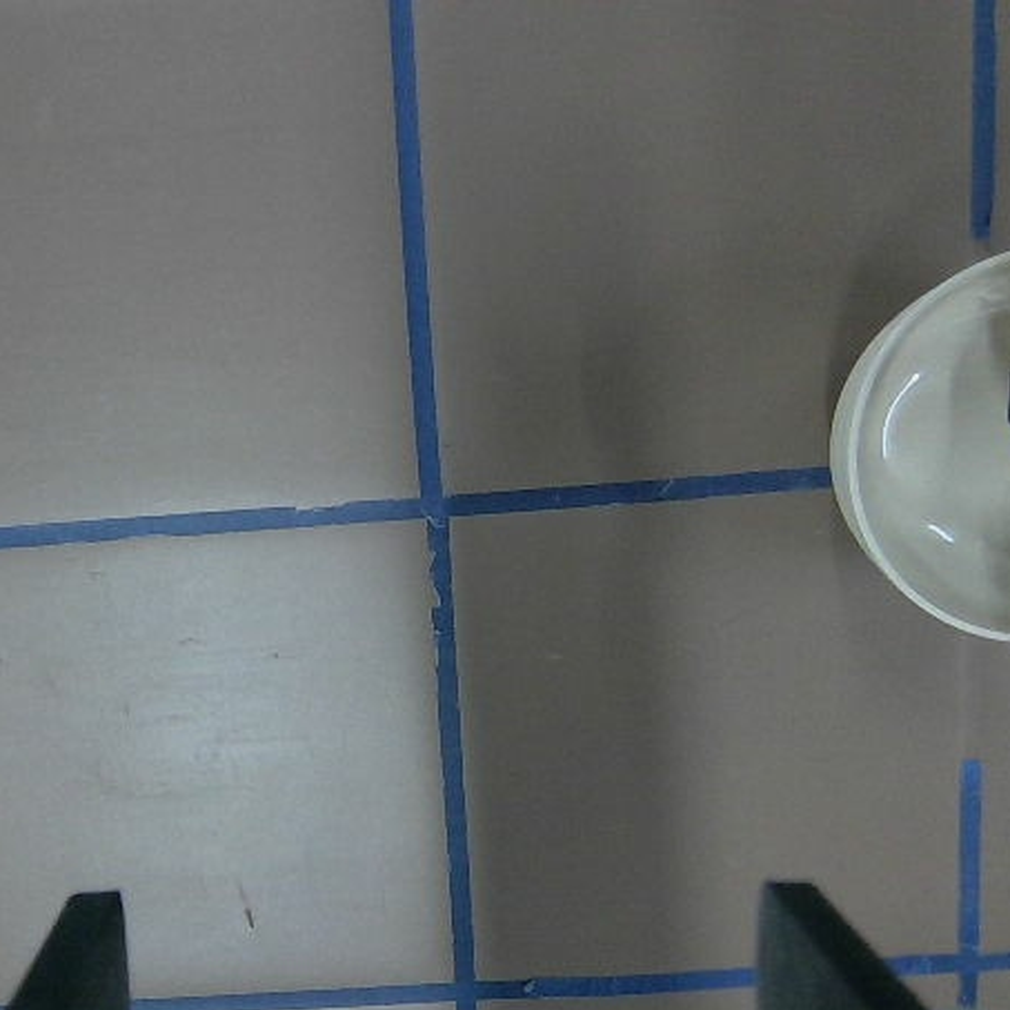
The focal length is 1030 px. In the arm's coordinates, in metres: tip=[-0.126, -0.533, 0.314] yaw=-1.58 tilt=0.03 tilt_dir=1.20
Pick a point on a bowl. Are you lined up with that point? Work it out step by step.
Bowl: pixel (944, 510)
Spot straight below the gripper: (405, 591)
Offset right in the image ≈ 0.241 m
Offset up in the image ≈ 0.032 m
Image right, in the arm's axes = (cos(yaw), sin(yaw)) = (cos(-1.58), sin(-1.58)) = (-0.009, -1.000)
Image up, in the arm's axes = (-sin(yaw), cos(yaw)) = (1.000, -0.009)
Move = offset right × image right + offset up × image up = 0.241 × (-0.009, -1.000) + 0.032 × (1.000, -0.009) = (0.030, -0.241) m
Goal = tip + move = (-0.126, -0.533) + (0.030, -0.241) = (-0.096, -0.774) m
Distance to move = √(0.030² + (-0.241)²) = 0.243 m
Lined up (within 0.02 m)? 0.243 ≥ 0.02, so no
